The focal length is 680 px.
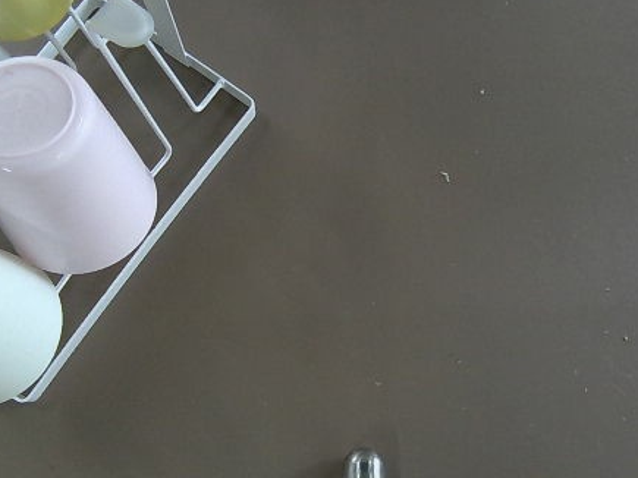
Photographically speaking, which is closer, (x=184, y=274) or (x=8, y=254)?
(x=8, y=254)

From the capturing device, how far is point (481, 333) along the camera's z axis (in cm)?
41.8

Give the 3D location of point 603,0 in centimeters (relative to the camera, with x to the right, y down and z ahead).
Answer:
(19.4, -16.3, 47.3)

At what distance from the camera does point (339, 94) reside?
1.485 feet

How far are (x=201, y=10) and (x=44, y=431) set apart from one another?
0.942ft

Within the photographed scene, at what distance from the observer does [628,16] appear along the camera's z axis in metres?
0.471

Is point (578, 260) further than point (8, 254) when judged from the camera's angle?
Yes

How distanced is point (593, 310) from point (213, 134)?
26.4 centimetres

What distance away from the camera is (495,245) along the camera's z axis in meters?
0.431

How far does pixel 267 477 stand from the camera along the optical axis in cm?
39.6

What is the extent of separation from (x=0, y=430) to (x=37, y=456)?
0.027 m

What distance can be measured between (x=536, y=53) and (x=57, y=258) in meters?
0.332

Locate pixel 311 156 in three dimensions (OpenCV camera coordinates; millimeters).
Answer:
(-5, -53, 442)

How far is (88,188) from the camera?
0.289 m

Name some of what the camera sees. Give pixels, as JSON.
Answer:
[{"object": "wire rack", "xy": [170, 213]}]

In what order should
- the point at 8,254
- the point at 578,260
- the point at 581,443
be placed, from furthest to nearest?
1. the point at 578,260
2. the point at 581,443
3. the point at 8,254

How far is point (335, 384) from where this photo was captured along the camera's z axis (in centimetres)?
40.9

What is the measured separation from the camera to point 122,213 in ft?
1.030
